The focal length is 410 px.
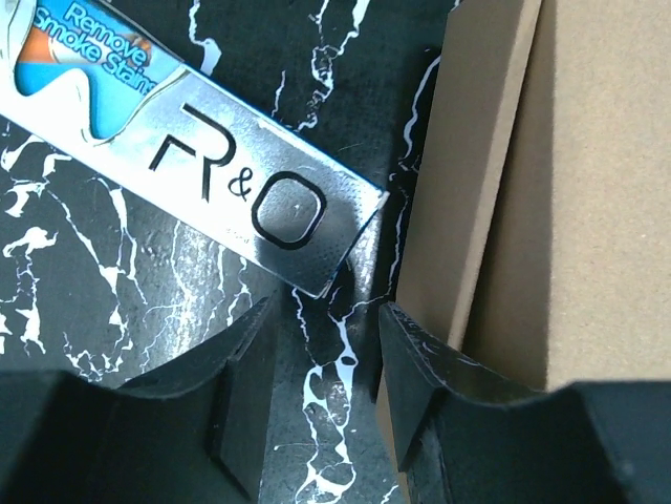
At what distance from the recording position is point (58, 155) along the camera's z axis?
17.2 cm

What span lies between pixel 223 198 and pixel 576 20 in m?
0.12

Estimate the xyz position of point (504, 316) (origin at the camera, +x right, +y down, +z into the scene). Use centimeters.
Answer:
(5.0, 1.8, 12.2)

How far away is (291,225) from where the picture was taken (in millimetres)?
147

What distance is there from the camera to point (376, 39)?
176 mm

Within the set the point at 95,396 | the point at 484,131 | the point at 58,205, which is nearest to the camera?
the point at 95,396

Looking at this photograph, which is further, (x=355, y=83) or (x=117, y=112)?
(x=355, y=83)

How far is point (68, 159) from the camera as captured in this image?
17.2cm

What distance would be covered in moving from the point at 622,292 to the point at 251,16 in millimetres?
169

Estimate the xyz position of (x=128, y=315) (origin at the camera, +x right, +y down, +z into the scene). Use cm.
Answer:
(-9.5, 2.7, 18.5)

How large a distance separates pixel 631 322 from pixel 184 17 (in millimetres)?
193

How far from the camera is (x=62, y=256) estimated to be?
0.18 meters

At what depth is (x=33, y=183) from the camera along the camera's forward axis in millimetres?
172

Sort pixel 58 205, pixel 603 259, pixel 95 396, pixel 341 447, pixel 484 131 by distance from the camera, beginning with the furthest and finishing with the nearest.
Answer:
1. pixel 341 447
2. pixel 58 205
3. pixel 484 131
4. pixel 603 259
5. pixel 95 396

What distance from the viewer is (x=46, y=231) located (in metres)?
0.18

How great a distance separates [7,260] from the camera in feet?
0.58

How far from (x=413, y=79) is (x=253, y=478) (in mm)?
164

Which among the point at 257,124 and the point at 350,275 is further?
the point at 350,275

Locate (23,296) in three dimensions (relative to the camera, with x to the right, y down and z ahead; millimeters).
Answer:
(-139, 18, 180)

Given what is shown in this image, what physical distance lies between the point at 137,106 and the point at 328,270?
0.282ft

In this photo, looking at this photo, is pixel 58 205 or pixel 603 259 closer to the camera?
pixel 603 259

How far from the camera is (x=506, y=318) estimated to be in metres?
0.12
